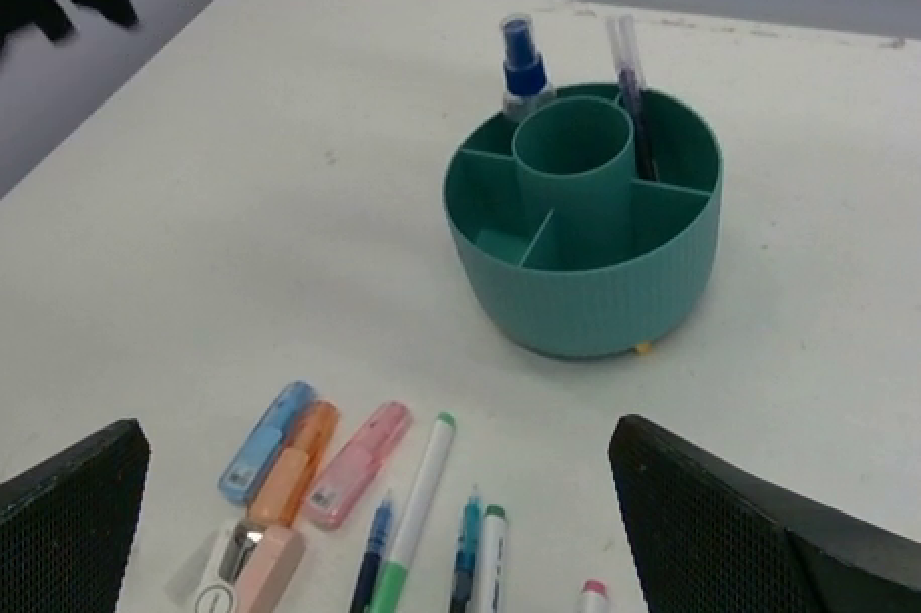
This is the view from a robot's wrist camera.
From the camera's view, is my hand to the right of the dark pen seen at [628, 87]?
no
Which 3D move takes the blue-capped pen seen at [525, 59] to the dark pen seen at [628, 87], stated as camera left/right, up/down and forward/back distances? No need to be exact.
right 6 centimeters / down 1 centimeter / forward 3 centimeters
